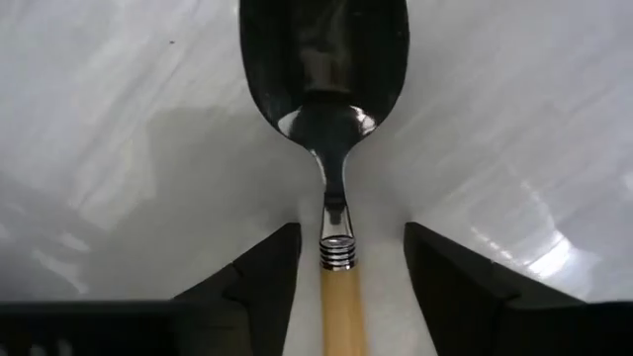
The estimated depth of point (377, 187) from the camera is 112 mm.
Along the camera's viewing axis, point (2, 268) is 113 mm out.
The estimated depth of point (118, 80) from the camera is 91 mm.
